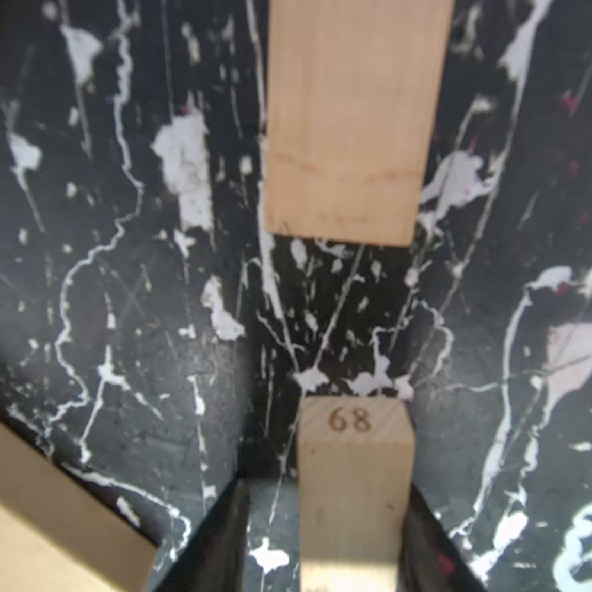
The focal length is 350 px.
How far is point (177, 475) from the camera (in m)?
0.094
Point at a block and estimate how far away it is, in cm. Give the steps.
Pixel: (354, 433)
Edges: (300, 508), (407, 508)
Size in pixels = 407 − 300 = 107 px
Physical size ≈ 2.4 cm
Distance = focal length × physical size ÷ size in pixels = 350 × 2.4 ÷ 107 = 7.9 cm
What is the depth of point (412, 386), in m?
0.083
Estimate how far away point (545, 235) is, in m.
0.070
